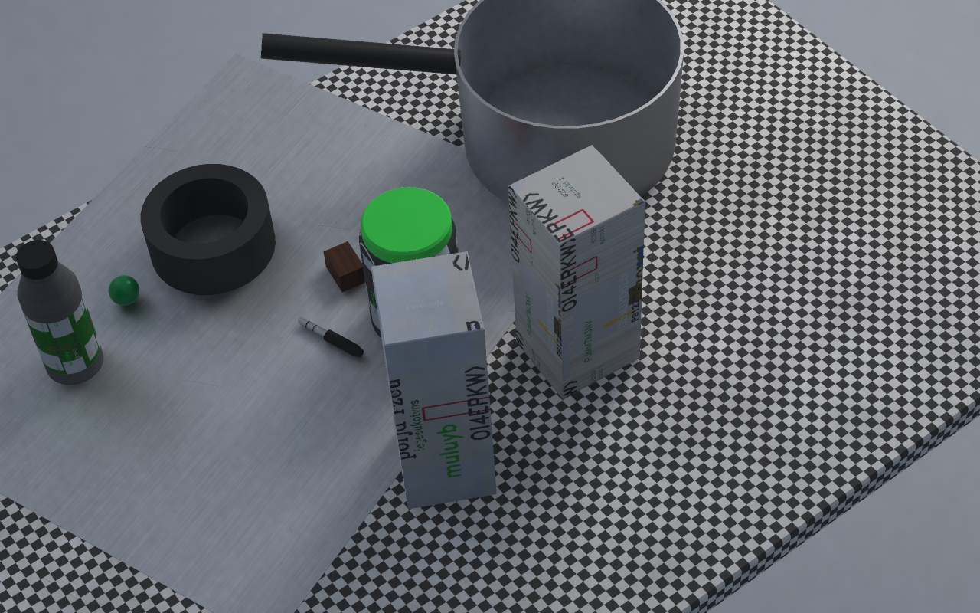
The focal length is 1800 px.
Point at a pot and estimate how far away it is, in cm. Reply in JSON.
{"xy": [544, 83], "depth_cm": 169.9}
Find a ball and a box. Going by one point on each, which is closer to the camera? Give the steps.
Ball: pixel (123, 290), depth ≈ 153.7 cm
Box: pixel (436, 378), depth ≈ 128.9 cm
Depths: 128.9 < 153.7
Answer: box
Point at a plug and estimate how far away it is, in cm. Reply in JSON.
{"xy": [333, 338], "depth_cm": 151.2}
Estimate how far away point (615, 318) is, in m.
1.43
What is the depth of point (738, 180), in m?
1.62
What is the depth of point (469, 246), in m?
1.58
